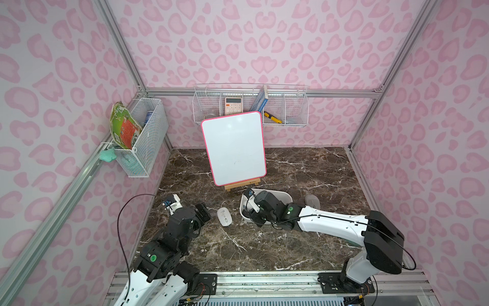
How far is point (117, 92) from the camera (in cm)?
80.3
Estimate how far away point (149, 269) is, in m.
0.449
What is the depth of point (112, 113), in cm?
69.3
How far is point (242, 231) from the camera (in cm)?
88.9
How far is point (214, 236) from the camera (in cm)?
87.7
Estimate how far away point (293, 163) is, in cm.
114.9
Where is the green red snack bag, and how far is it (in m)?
(124, 128), 0.756 m
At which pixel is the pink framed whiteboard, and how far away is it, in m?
(232, 158), 0.956 m
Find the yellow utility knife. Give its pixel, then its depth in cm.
(273, 118), 99.5 cm
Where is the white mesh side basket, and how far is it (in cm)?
(139, 161), 74.7 cm
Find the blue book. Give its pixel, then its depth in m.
(260, 101), 0.892 m
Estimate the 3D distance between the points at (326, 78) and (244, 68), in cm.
40.3
